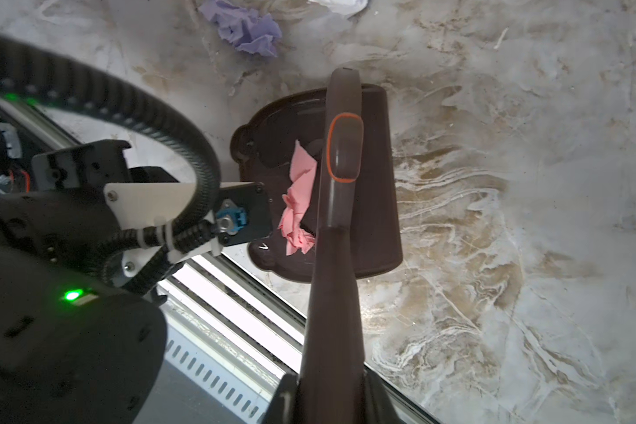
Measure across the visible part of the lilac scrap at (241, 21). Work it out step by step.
Physical span: about 3.4 cm
Opposite edges: (232, 44), (246, 9)
Span in pixels = sqrt((246 - 232)^2 + (44 - 9)^2) = 38 px
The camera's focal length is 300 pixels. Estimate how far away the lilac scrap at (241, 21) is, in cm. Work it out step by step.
Distance = focal length * physical span / span in pixels = 300 * 3.4 / 38 = 26.8 cm
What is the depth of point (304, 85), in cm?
28.4
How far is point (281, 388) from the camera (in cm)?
8.3
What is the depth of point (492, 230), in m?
0.28
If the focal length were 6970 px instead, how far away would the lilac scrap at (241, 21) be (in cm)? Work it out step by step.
Distance = focal length * physical span / span in pixels = 6970 * 3.4 / 38 = 623.6 cm
